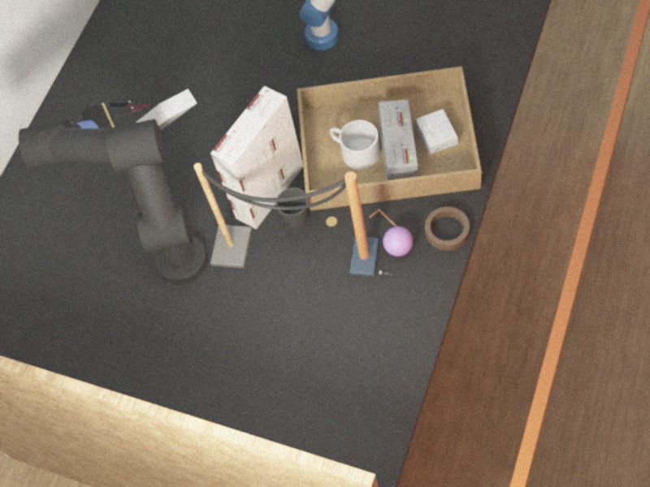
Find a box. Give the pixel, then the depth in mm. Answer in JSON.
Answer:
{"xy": [397, 140], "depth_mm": 2307}

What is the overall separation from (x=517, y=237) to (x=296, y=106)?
3.018 feet

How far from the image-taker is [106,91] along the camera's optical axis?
8.446 feet

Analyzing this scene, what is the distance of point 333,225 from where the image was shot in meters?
2.31

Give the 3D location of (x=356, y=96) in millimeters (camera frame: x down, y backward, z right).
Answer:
(-362, -2445, 77)

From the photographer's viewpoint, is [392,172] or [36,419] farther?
[392,172]

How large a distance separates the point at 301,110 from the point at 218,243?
1.240 feet

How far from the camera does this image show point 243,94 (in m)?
2.52

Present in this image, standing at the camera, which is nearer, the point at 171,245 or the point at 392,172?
the point at 171,245

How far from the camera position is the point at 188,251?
88.07 inches

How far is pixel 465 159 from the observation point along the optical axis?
2.35 m

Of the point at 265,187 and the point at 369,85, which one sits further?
the point at 369,85

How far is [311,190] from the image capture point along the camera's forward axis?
235.8 cm

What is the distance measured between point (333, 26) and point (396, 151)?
17.66 inches

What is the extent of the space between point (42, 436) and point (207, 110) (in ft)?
2.90

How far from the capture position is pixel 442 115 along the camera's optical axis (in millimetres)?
2380

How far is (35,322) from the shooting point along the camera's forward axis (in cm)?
228.0

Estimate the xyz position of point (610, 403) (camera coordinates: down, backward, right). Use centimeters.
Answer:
(44.5, -276.1, 79.2)
